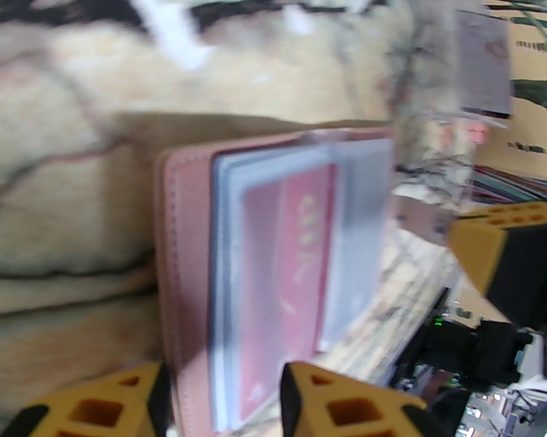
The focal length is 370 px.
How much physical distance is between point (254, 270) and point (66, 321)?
5.3 cm

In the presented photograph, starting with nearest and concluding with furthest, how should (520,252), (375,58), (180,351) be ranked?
(180,351) < (520,252) < (375,58)

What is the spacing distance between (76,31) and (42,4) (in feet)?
0.035

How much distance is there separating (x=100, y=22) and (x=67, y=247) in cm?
5.3

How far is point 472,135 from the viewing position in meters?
0.462

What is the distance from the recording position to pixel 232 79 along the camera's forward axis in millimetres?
103

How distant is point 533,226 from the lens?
13.6 centimetres

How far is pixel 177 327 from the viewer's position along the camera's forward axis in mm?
87

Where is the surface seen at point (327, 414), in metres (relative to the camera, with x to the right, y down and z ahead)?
(0.012, 0.040, 0.066)

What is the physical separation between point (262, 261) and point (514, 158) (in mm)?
663

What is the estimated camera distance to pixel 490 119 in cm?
26.7

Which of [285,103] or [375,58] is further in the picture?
[375,58]

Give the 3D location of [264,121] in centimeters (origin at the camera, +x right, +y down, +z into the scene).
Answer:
(-0.3, -3.1, 11.8)

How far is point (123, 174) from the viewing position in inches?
3.25

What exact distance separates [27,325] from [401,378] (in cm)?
39.4

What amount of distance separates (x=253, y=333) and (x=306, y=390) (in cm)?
3.8

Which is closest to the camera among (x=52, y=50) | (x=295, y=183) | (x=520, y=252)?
(x=52, y=50)

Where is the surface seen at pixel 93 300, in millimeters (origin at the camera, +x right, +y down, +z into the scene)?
(-44, 21, 83)

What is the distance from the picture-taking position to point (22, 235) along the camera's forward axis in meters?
0.065

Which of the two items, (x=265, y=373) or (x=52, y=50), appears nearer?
(x=52, y=50)

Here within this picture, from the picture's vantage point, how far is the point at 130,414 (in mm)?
62

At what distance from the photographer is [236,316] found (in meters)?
0.102
